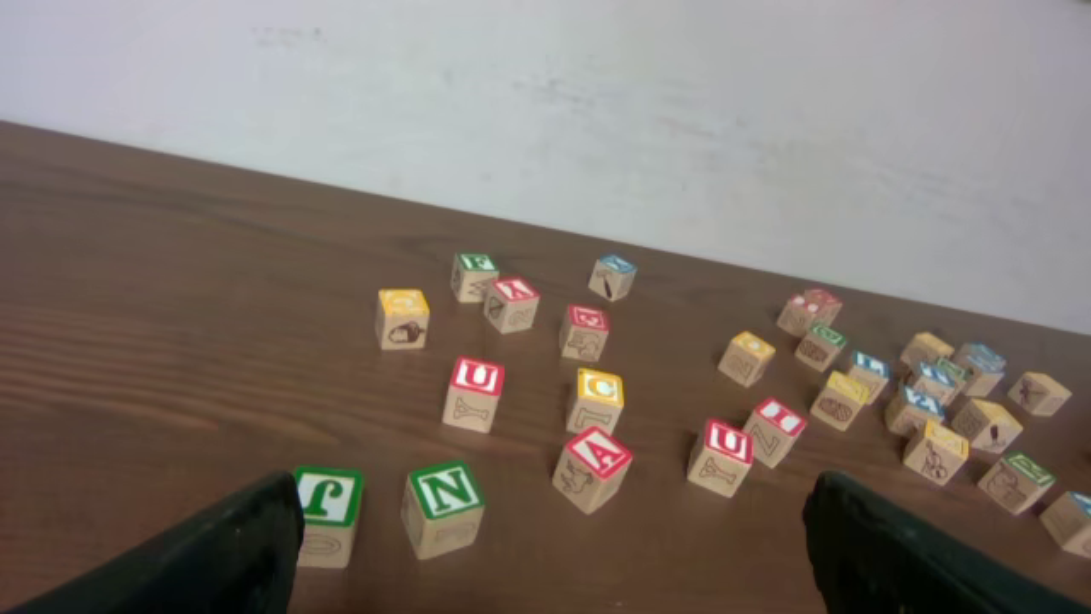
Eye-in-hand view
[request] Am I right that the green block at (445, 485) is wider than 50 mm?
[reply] no
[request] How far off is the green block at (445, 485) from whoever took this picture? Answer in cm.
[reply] 26.0 cm
